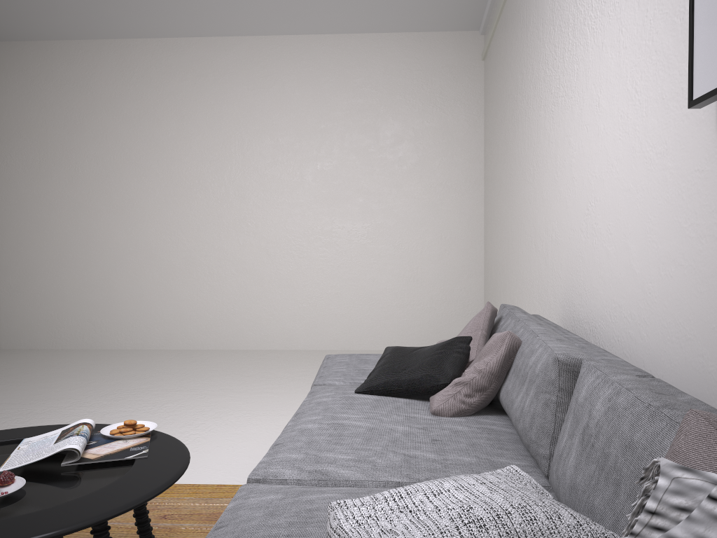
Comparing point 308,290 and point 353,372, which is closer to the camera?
point 353,372

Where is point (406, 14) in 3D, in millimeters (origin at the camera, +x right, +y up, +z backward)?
(214, 2372, -5765)

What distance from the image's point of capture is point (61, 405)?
4140 mm

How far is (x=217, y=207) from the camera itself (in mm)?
6400

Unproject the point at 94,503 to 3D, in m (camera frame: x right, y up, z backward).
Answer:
(-0.66, -0.54, -1.43)

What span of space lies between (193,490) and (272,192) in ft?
13.5

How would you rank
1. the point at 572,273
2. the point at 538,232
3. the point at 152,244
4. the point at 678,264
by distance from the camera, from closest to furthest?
1. the point at 678,264
2. the point at 572,273
3. the point at 538,232
4. the point at 152,244

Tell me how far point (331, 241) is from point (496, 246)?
183cm

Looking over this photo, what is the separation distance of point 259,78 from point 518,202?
11.2 feet

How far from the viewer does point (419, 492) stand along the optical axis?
3.55 ft

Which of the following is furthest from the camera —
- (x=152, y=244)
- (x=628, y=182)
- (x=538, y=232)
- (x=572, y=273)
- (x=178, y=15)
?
(x=152, y=244)

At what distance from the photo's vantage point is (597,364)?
148 centimetres

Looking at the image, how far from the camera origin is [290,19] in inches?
232

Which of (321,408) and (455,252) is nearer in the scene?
(321,408)

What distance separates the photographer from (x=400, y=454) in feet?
5.78

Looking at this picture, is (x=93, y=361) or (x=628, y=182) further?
(x=93, y=361)

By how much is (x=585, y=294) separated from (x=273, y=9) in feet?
14.3

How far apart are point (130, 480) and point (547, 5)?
2.98m

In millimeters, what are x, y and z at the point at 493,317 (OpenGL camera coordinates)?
(491, -214, -2767)

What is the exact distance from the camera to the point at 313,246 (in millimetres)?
6365

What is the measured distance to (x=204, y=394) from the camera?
14.6 ft

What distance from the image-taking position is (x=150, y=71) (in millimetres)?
6389

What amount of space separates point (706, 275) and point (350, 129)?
5142 mm
